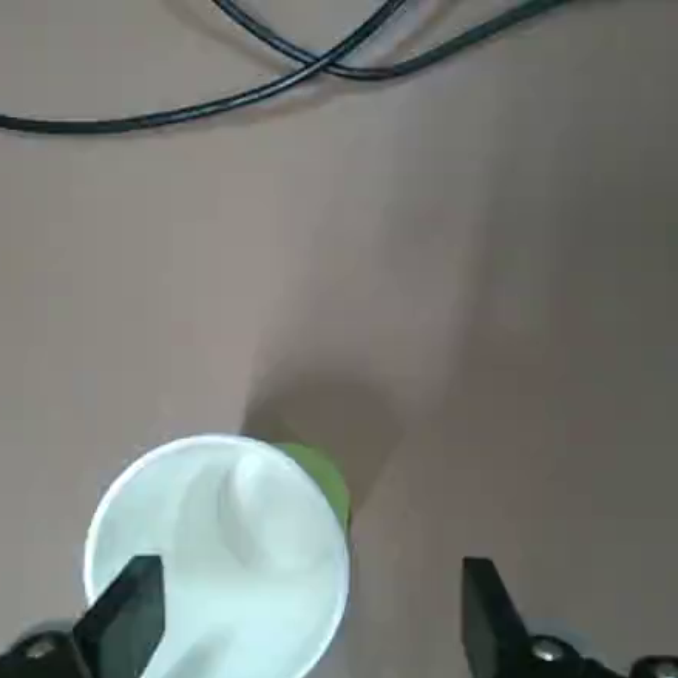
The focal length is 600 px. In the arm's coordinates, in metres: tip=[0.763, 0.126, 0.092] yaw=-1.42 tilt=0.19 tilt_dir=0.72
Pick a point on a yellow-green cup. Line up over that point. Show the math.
Yellow-green cup: at (221, 572)
Where the gripper would land: (348, 520)
Error right in the image: about -0.046 m
Error up in the image: about -0.019 m
Image right, in the arm's axes = (cos(yaw), sin(yaw)) = (cos(-1.42), sin(-1.42)) = (0.150, -0.989)
Image up, in the arm's axes = (-sin(yaw), cos(yaw)) = (0.989, 0.150)
Move = error right * image right + error up * image up = -0.046 * (0.150, -0.989) + (-0.019) * (0.989, 0.150) = (-0.026, 0.043) m
New position = tip + move = (0.763, 0.126) + (-0.026, 0.043) = (0.737, 0.169) m
Length of the move = sqrt((-0.026)^2 + 0.043^2) = 0.050 m
Lined up already (within 0.02 m)? 0.050 >= 0.02, so no
